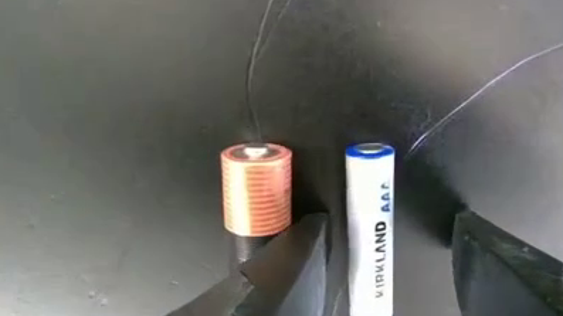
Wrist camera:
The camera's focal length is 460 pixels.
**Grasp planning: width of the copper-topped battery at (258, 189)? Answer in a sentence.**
The real-world width of the copper-topped battery at (258, 189) is close to 0.013 meters.

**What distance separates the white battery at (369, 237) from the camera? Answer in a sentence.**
The estimated depth of the white battery at (369, 237) from the camera is 0.094 meters.

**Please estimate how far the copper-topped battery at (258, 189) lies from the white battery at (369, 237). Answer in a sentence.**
In the real scene, the copper-topped battery at (258, 189) and the white battery at (369, 237) are separated by 0.025 meters, point to point.

